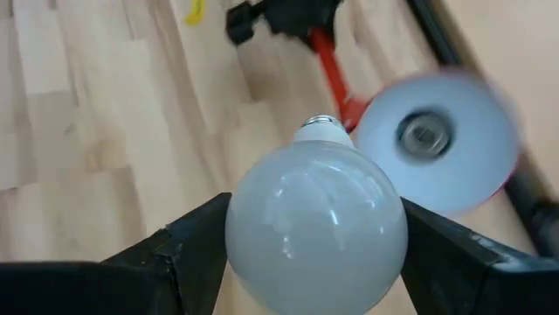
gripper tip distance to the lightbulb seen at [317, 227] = 3.3 centimeters.
